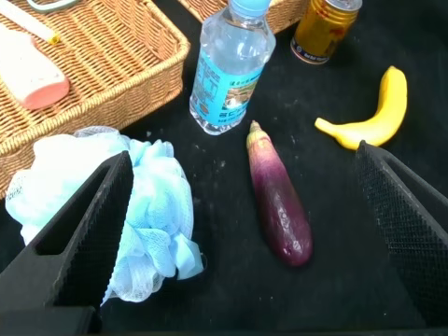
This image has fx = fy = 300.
(1) With only the camera's flash as light, would the banana at <391, 108> receive less flash light than the sponge at <150, 224>?
Solution: Yes.
(2) When a scanner sweeps this picture from top to bottom, does it reach the can at <323, 34> later than the eggplant at <281, 205>?
Solution: No.
(3) In a depth map from this camera where larger values mean farther, would the sponge at <150, 224> have a larger value than the banana at <391, 108>?
Solution: No.
(4) Which of the banana at <391, 108> or the eggplant at <281, 205> sits with a smaller gap to the image's upper border?
Solution: The banana.
(5) Should someone behind the camera, looking the same way, grab the sponge at <150, 224> with their right or left hand if they want to reach across their body?
Solution: Right.
(6) A gripper sweeps horizontally across the image from the right edge to the left edge. Which does it pass first, the banana at <391, 108> or the can at <323, 34>?
Solution: The banana.
